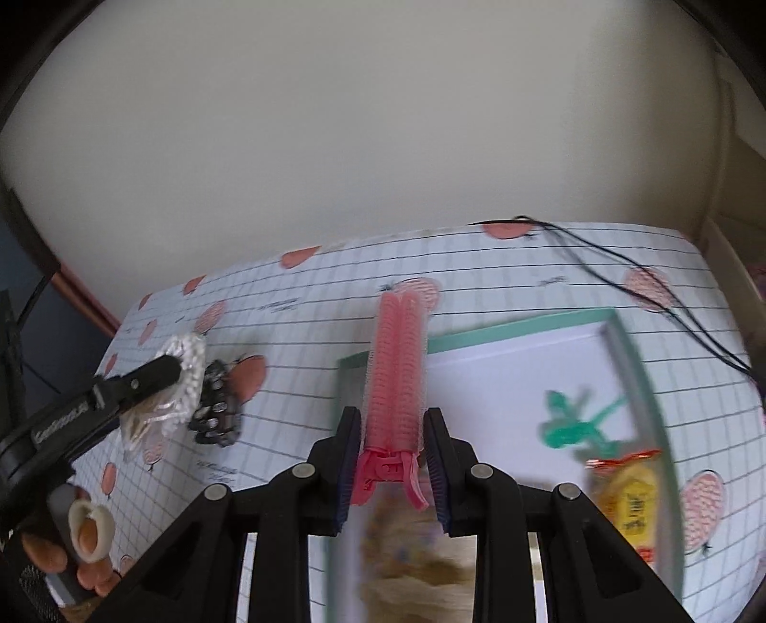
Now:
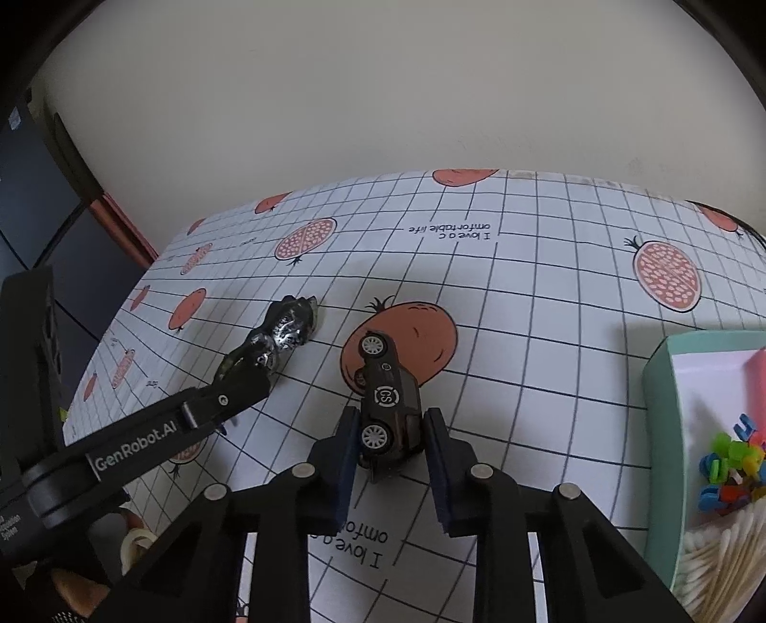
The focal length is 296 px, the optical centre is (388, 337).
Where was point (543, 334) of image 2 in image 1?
[305, 365]
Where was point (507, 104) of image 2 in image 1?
[323, 192]
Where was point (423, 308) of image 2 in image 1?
[256, 359]
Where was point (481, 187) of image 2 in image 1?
[304, 266]
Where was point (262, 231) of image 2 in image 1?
[187, 311]
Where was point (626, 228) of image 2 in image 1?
[388, 276]
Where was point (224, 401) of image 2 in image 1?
moved
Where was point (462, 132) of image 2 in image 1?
[299, 220]
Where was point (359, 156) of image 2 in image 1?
[242, 245]
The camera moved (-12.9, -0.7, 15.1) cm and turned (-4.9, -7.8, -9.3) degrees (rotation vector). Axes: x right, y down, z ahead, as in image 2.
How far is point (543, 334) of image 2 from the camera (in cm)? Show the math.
Same point in image 1: (305, 365)
Lens distortion: too large to triangulate
Depth ~ 14.4 cm
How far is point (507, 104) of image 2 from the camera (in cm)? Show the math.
Same point in image 1: (323, 192)
Lens distortion: too large to triangulate
Depth ~ 21.6 cm
